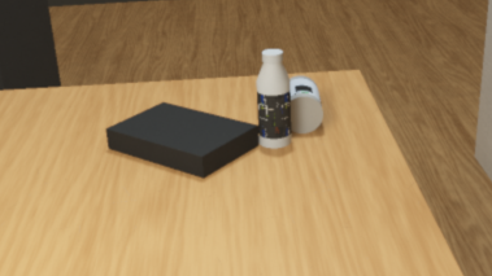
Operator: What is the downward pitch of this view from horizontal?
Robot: roughly 24°
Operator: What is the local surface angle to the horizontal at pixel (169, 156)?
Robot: roughly 90°
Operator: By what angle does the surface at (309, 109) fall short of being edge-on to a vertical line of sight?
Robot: roughly 0°
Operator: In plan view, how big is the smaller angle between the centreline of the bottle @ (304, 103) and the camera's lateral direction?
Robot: roughly 89°
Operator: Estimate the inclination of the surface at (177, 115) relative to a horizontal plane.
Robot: roughly 0°
